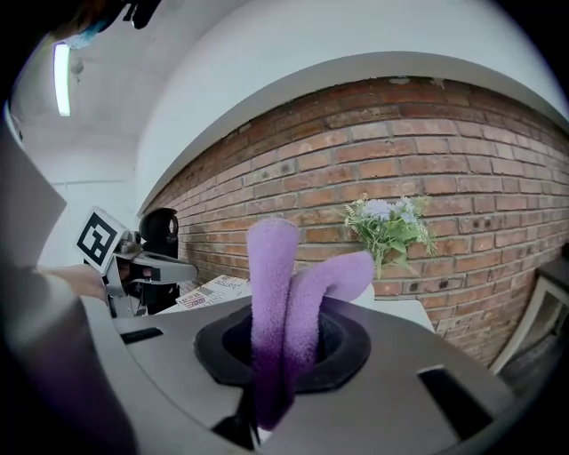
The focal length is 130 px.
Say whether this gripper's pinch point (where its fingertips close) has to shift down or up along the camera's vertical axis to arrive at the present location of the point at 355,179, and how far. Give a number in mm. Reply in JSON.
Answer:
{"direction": "up", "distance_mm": 187}

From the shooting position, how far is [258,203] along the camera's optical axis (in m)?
0.511

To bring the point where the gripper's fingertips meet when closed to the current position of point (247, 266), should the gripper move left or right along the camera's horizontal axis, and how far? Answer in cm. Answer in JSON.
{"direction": "left", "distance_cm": 16.9}

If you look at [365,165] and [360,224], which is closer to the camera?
[360,224]

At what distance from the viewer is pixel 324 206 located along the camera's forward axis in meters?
0.399

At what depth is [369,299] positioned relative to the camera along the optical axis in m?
0.257

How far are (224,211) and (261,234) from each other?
23.27 inches

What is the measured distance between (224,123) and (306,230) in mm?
516

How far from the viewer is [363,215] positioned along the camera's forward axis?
0.253m

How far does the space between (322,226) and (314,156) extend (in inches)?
8.75

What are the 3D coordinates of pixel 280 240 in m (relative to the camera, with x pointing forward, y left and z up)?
(0.092, 0.004, -0.010)

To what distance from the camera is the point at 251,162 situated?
506mm

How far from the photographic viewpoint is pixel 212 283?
1.692 ft

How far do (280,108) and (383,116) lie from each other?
36.2 centimetres

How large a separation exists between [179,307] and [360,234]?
2.162 ft

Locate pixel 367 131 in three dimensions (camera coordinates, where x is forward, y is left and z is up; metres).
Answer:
(0.309, -0.238, 0.277)

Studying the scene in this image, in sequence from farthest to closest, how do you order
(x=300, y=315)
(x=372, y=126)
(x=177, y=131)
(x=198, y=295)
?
(x=177, y=131)
(x=198, y=295)
(x=372, y=126)
(x=300, y=315)

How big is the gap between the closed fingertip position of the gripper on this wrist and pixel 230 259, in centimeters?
59.9

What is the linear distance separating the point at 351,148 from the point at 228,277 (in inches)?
27.62

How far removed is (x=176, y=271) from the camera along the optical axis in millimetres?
165

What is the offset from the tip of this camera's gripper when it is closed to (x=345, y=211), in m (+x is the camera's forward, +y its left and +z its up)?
(0.266, -0.180, 0.098)

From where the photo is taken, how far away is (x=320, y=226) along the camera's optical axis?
412mm

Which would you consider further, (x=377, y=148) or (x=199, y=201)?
(x=199, y=201)

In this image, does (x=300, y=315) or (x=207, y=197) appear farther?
(x=207, y=197)

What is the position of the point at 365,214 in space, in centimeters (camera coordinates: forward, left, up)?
(24.8, -16.1, 2.4)

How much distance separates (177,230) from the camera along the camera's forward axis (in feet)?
2.140

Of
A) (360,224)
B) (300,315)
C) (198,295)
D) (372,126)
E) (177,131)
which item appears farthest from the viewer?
(177,131)
